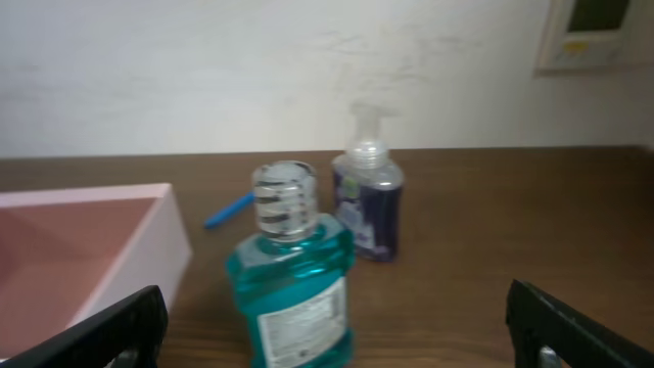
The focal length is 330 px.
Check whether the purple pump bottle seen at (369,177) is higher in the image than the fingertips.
yes
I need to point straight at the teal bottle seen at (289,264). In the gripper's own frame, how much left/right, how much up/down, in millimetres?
left by 18 millimetres, down by 39 millimetres
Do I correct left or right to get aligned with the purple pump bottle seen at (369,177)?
right
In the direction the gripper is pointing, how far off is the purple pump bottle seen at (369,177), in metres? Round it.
about 0.22 metres
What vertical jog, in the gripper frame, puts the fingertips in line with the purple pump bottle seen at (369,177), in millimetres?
down by 55 millimetres
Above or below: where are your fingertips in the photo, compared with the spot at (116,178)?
below
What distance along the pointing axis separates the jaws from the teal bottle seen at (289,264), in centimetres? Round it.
about 7 centimetres
